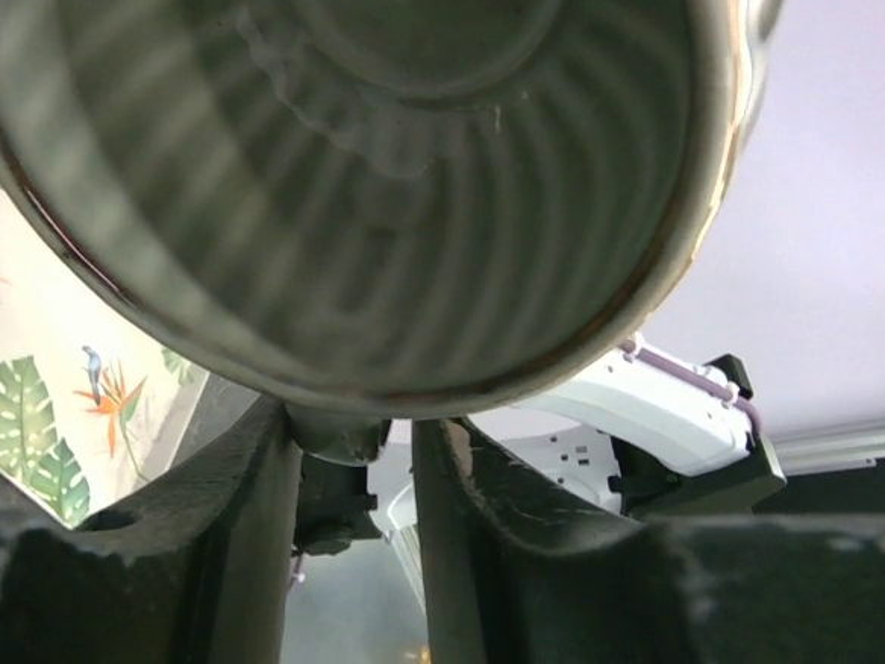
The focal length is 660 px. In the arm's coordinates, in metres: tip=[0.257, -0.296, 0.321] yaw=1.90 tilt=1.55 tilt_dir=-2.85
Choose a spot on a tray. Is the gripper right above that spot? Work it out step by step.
Tray: pixel (64, 394)
Where the gripper would land: left of the picture
Gap right in the picture ≈ 0.149 m
Gap up in the picture ≈ 0.150 m
Picture right, in the arm's axes = (cos(yaw), sin(yaw)) = (cos(1.90), sin(1.90)) = (-0.323, 0.946)
Picture up, in the arm's axes = (-sin(yaw), cos(yaw)) = (-0.946, -0.323)
Move = gap right × picture right + gap up × picture up = 0.149 × (-0.323, 0.946) + 0.150 × (-0.946, -0.323) = (-0.190, 0.093) m
Target = tip + move = (0.257, -0.296) + (-0.190, 0.093) = (0.067, -0.203) m
Distance to move = √((-0.190)² + 0.093²) = 0.212 m
Lined up (within 0.02 m)? 0.212 ≥ 0.02, so no
